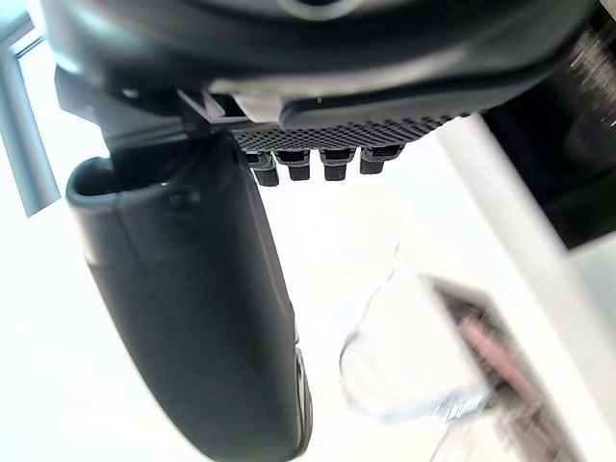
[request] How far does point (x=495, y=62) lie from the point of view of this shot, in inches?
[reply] The camera sees point (x=495, y=62) at a depth of 1.8 inches.
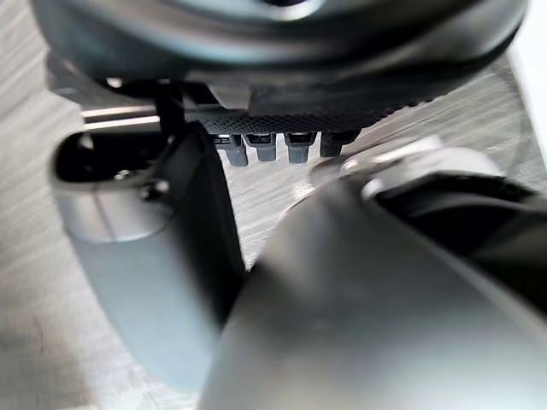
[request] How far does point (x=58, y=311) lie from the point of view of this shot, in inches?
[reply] The camera sees point (x=58, y=311) at a depth of 31.0 inches.
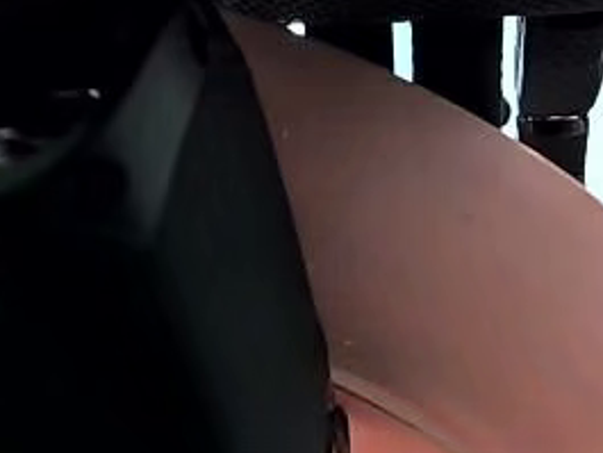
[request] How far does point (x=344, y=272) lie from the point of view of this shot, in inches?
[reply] The camera sees point (x=344, y=272) at a depth of 3.3 inches.
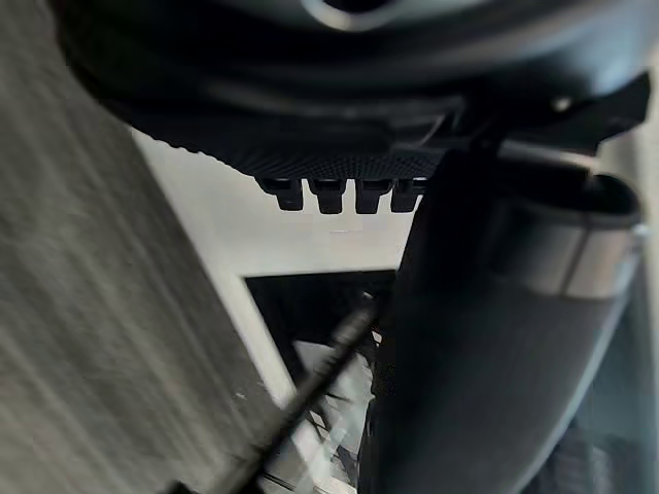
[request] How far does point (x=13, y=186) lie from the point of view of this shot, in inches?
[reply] The camera sees point (x=13, y=186) at a depth of 18.8 inches.
